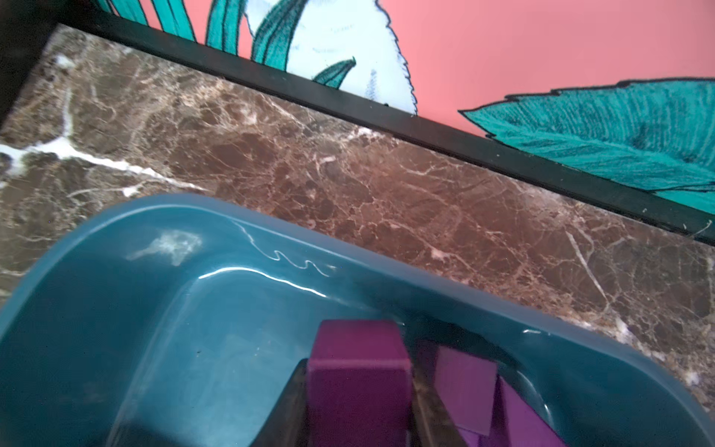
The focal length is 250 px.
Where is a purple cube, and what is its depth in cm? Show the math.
Pixel: (358, 362)
Opposite edges: (307, 383), (411, 383)
Span in pixels = 411 - 307 = 104 px
Actual span ≈ 3.0 cm
Depth = focal length × actual span / span in pixels = 250 × 3.0 / 104 = 7.2 cm
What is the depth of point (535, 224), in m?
0.17
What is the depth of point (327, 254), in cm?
9.2
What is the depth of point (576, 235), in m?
0.17
